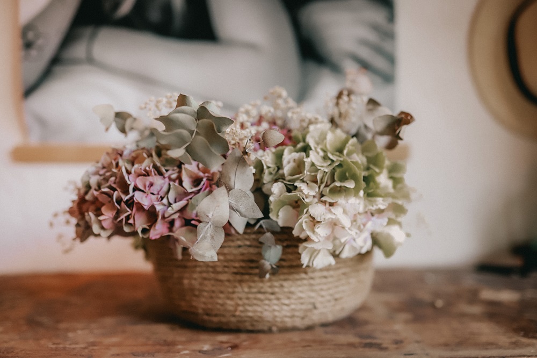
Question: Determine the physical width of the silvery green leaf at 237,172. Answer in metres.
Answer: 0.030 metres.

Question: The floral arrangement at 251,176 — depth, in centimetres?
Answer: 42.4 centimetres.

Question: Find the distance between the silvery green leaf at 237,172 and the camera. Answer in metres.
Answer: 0.420 metres.

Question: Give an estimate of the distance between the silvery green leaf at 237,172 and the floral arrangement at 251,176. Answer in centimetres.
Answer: 1.5 centimetres.

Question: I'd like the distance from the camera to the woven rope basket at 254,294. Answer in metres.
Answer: 0.474 metres.

